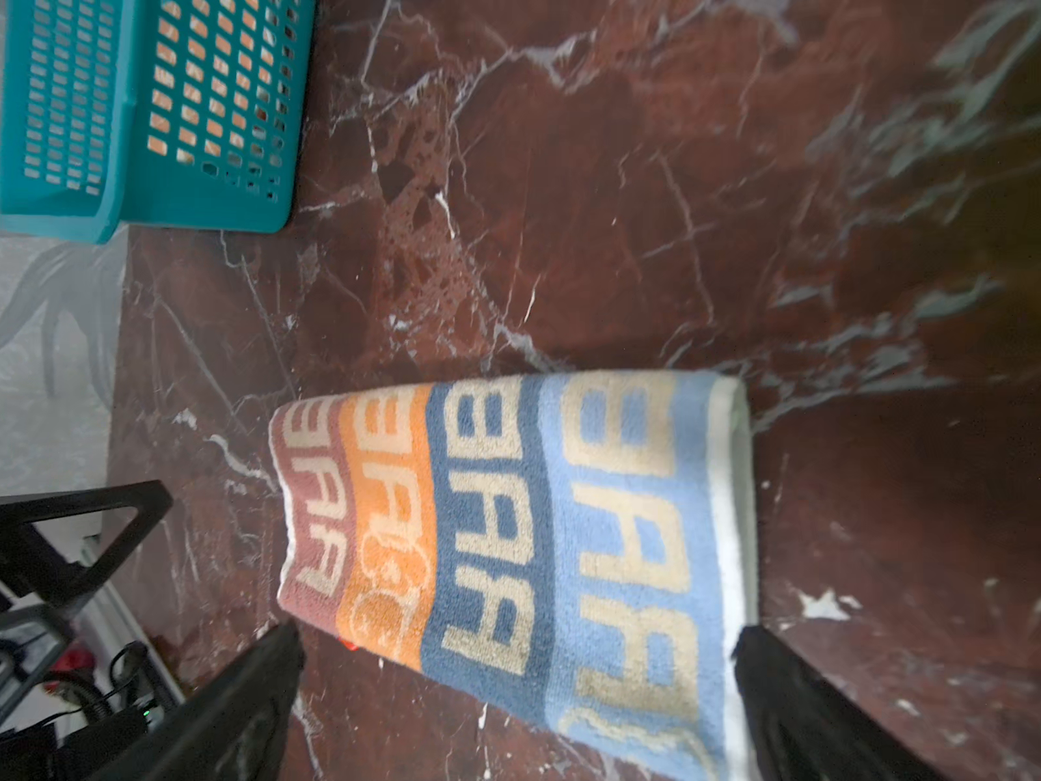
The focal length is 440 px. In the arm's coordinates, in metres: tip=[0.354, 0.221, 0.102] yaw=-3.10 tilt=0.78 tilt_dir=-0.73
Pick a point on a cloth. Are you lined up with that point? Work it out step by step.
Cloth: at (516, 535)
Where the gripper would land if lowered straight down: (628, 553)
Error right in the image ≈ -0.048 m
Error up in the image ≈ -0.001 m
Image right, in the arm's axes = (cos(yaw), sin(yaw)) = (cos(-3.10), sin(-3.10)) = (-0.999, -0.042)
Image up, in the arm's axes = (-sin(yaw), cos(yaw)) = (0.042, -0.999)
Move = error right × image right + error up × image up = -0.048 × (-0.999, -0.042) + (-0.001) × (0.042, -0.999) = (0.048, 0.003) m
Target = tip + move = (0.354, 0.221) + (0.048, 0.003) = (0.402, 0.224) m
Distance to move = √(0.048² + 0.003²) = 0.048 m
Lined up (within 0.02 m)? 0.048 ≥ 0.02, so no
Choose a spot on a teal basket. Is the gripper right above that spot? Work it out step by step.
Teal basket: at (152, 93)
Where the gripper would land if lowered straight down: (628, 553)
Error right in the image ≈ -0.212 m
Error up in the image ≈ 0.196 m
Image right, in the arm's axes = (cos(yaw), sin(yaw)) = (cos(-3.10), sin(-3.10)) = (-0.999, -0.042)
Image up, in the arm's axes = (-sin(yaw), cos(yaw)) = (0.042, -0.999)
Move = error right × image right + error up × image up = -0.212 × (-0.999, -0.042) + 0.196 × (0.042, -0.999) = (0.220, -0.187) m
Target = tip + move = (0.354, 0.221) + (0.220, -0.187) = (0.574, 0.034) m
Distance to move = √(0.220² + (-0.187)²) = 0.289 m
Lined up (within 0.02 m)? 0.289 ≥ 0.02, so no
